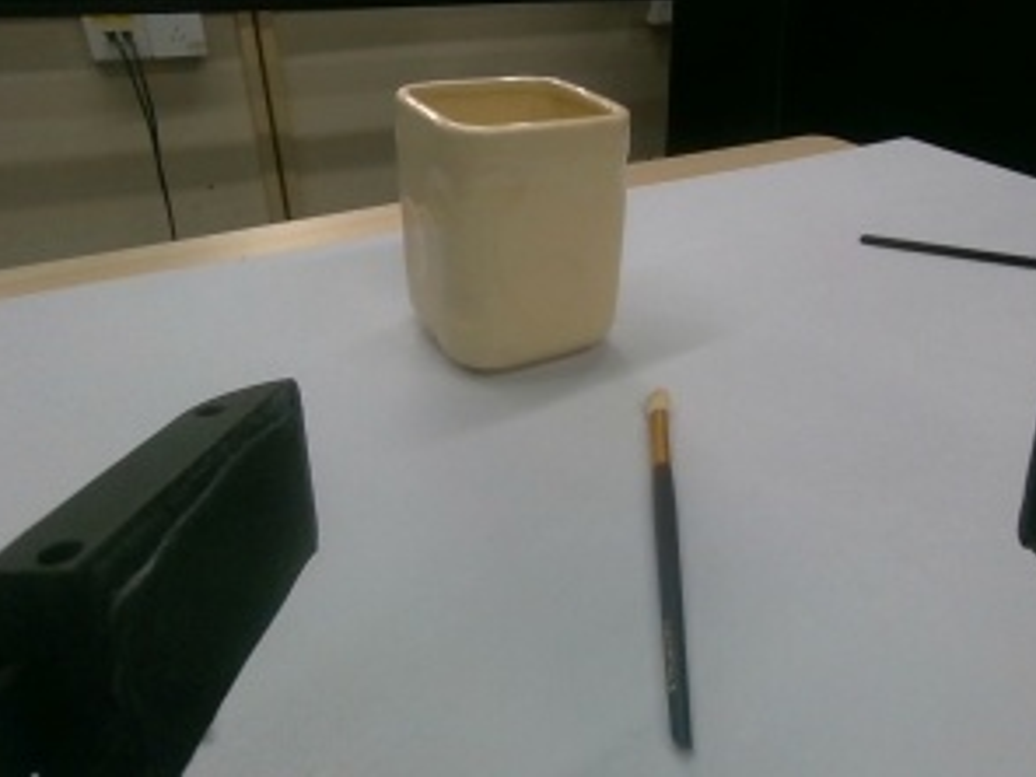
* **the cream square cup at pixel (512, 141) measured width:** 9.5 cm
